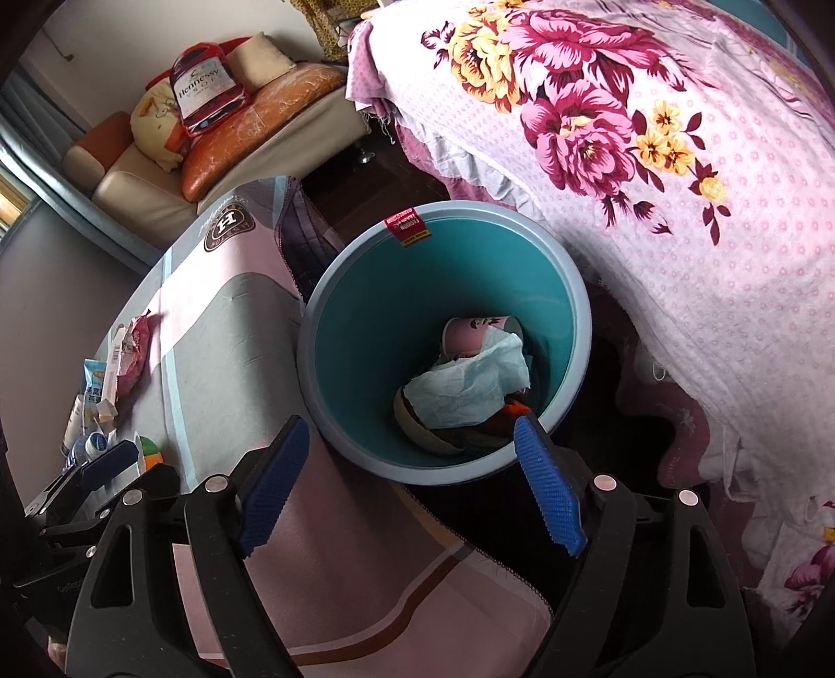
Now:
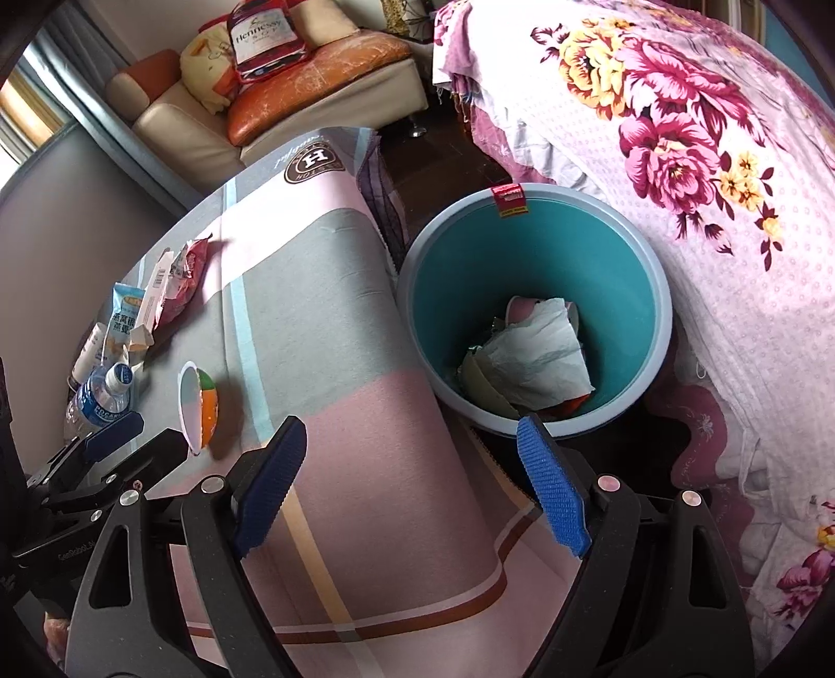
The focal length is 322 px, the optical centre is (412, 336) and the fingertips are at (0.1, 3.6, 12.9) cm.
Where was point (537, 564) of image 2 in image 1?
[458, 605]
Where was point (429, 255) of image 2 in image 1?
[330, 304]
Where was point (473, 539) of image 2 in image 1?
[353, 588]
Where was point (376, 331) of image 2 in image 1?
[258, 397]
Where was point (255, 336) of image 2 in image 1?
[183, 405]
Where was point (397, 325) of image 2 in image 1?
[282, 387]
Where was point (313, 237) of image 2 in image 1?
[218, 307]
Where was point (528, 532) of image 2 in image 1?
[453, 572]
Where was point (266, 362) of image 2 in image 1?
[190, 429]
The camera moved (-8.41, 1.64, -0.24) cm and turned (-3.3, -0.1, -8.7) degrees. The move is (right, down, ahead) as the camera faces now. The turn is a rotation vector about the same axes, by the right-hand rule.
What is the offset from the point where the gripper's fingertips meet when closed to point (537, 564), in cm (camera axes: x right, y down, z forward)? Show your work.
Match in image 1: (458, 605)
Lens distortion: too large to triangulate
Depth ≈ 18.3 cm
Right of the camera ≈ 9.4 cm
Down from the camera ≈ 17.1 cm
From the fingertips = (right, down, depth) − fingertips = (9.4, 17.1, 18.3) − (0.1, 3.6, 12.9) = (9.3, 13.5, 5.4) cm
Between the fingers? no
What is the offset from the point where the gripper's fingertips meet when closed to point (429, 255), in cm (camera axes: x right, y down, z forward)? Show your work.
Match in image 1: (330, 304)
Lens distortion: small
Without the rotation = (330, 304) rotated by (3.3, 0.1, 8.7) degrees = (337, 273)
Disparity in x = 337 − 429 = -92 px
Pixels from centre = 337 − 412 = -75 px
Depth = (focal length × move right − pixels from centre × move ahead) / disparity = (322 × (-8.41) − (-75) × (-0.24)) / (-92) = (-2708.02 − 18) / (-92) = -2726.02 / (-92) = 29.6 cm
Right of the camera ≈ 1.7 cm
Down from the camera ≈ -7.7 cm
From the fingertips = (right, down, depth) − fingertips = (1.7, -7.7, 29.6) − (0.1, 3.6, 12.9) = (1.6, -11.3, 16.7) cm
Between the fingers? no
